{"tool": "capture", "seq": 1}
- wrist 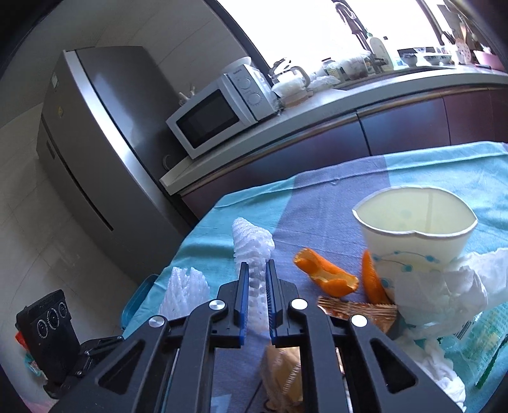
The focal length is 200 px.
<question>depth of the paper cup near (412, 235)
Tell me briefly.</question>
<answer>Depth: 7.8 centimeters.</answer>
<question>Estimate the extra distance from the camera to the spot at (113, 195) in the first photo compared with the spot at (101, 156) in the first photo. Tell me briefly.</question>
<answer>About 12.7 centimeters further away.</answer>
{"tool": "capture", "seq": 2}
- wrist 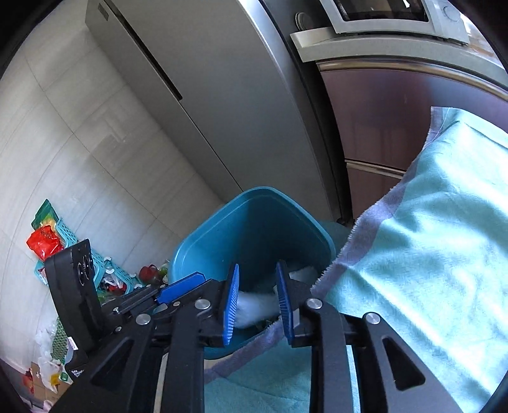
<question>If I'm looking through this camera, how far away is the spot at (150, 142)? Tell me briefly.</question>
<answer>Estimated at 98.7 centimeters.</answer>
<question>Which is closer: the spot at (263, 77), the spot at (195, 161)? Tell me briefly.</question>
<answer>That would be the spot at (263, 77).</answer>
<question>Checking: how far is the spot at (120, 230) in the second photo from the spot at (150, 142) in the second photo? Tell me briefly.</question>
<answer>57.2 centimeters or so.</answer>
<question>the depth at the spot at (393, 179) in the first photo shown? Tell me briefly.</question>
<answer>I'd estimate 22.0 centimeters.</answer>
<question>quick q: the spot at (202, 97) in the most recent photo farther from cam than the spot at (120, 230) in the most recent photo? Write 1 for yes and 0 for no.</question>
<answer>0</answer>
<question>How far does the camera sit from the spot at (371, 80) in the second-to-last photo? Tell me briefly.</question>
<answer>Maybe 61.2 centimeters.</answer>
